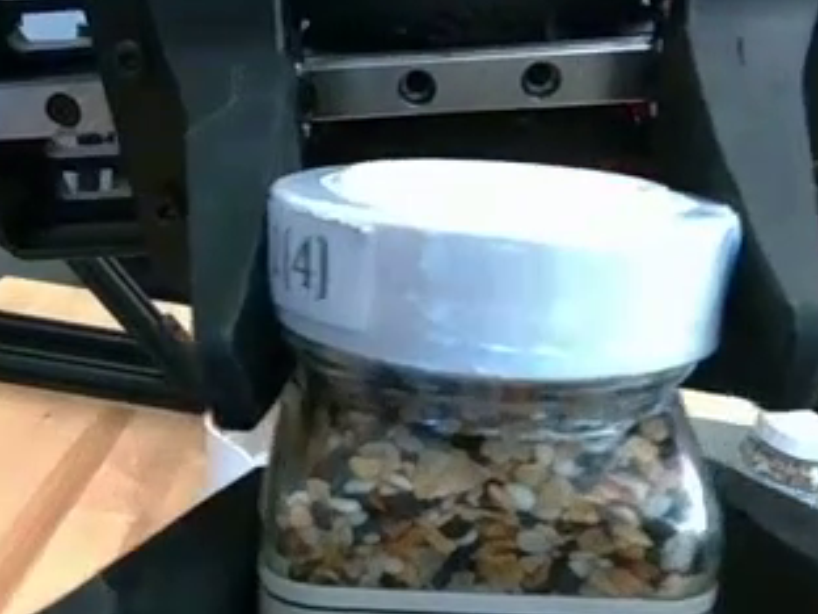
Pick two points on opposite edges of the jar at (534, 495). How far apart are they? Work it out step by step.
Real size: about 4.1 cm
Edges: (263, 489), (717, 500)
Size in pixels = sqrt((717 - 263)^2 + (500 - 489)^2) = 454 px
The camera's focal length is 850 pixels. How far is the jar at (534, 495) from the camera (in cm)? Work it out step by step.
Distance from the camera = focal length * real size / size in pixels = 850 * 4.1 / 454 = 7.7 cm
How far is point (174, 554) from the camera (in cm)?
7.8
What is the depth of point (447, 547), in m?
0.07
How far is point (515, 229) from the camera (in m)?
0.07
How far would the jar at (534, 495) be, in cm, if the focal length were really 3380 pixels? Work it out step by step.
Distance from the camera = focal length * real size / size in pixels = 3380 * 4.1 / 454 = 30.5 cm
